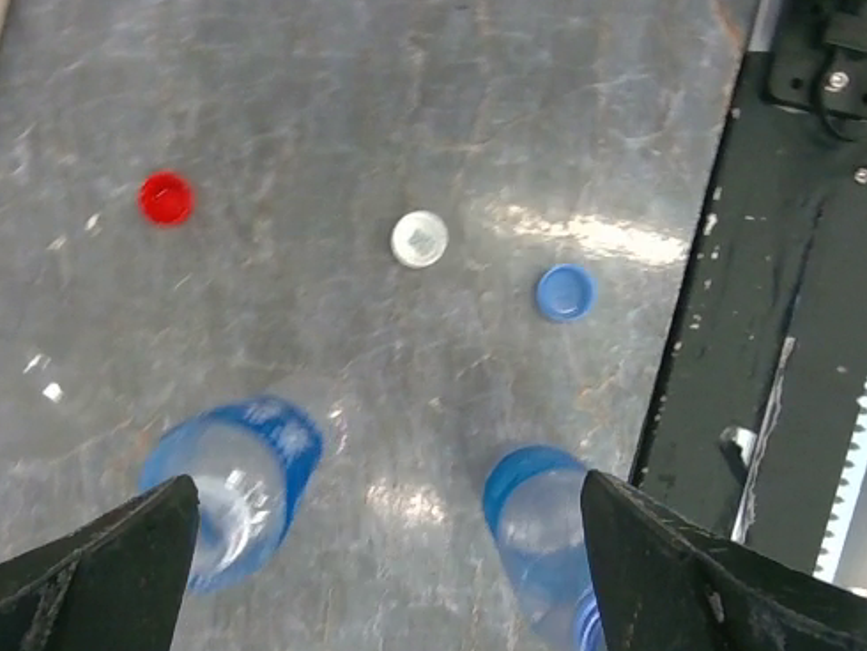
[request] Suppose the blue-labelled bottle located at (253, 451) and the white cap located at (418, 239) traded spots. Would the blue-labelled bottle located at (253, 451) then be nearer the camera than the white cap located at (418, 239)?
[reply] no
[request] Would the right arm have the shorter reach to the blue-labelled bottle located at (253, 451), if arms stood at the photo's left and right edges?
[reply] no
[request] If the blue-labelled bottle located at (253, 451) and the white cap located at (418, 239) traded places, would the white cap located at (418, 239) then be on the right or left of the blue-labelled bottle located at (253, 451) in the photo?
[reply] left
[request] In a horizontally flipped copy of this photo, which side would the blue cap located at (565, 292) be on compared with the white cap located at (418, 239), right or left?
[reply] left
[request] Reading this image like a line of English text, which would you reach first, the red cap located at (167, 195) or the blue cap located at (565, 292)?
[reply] the red cap
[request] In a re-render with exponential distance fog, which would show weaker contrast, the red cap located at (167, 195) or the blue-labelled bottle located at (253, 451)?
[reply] the red cap
